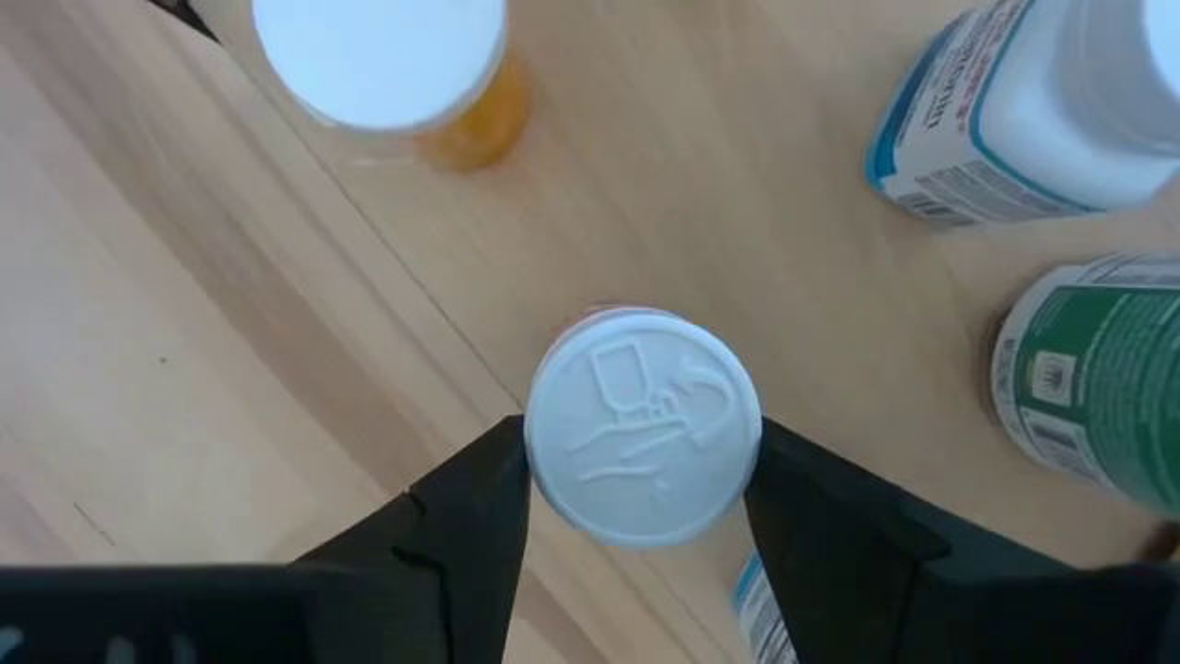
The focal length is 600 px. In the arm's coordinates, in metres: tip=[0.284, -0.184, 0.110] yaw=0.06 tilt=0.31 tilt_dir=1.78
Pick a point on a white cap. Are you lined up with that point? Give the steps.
White cap: pixel (640, 414)
Where the gripper would land: (641, 437)
Error right in the picture ~ -0.002 m
Error up in the picture ~ 0.007 m
Picture right, in the arm's axes = (cos(yaw), sin(yaw)) = (cos(0.06), sin(0.06)) = (0.998, 0.060)
Picture up, in the arm's axes = (-sin(yaw), cos(yaw)) = (-0.060, 0.998)
Move = error right * picture right + error up * picture up = -0.002 * (0.998, 0.060) + 0.007 * (-0.060, 0.998) = (-0.002, 0.007) m
Goal = tip + move = (0.284, -0.184) + (-0.002, 0.007) = (0.282, -0.177) m
Distance to move = sqrt((-0.002)**2 + 0.007**2) = 0.007 m
Lined up (within 0.02 m)? 0.007 < 0.02, so yes
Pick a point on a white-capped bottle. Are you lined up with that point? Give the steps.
White-capped bottle: pixel (1029, 130)
Where the gripper would land: (641, 437)
Error right in the picture ~ 0.072 m
Error up in the picture ~ 0.057 m
Picture right, in the arm's axes = (cos(yaw), sin(yaw)) = (cos(0.06), sin(0.06)) = (0.998, 0.060)
Picture up, in the arm's axes = (-sin(yaw), cos(yaw)) = (-0.060, 0.998)
Move = error right * picture right + error up * picture up = 0.072 * (0.998, 0.060) + 0.057 * (-0.060, 0.998) = (0.068, 0.061) m
Goal = tip + move = (0.284, -0.184) + (0.068, 0.061) = (0.352, -0.123) m
Distance to move = sqrt(0.068**2 + 0.061**2) = 0.091 m
Lined up (within 0.02 m)? 0.091 >= 0.02, so no
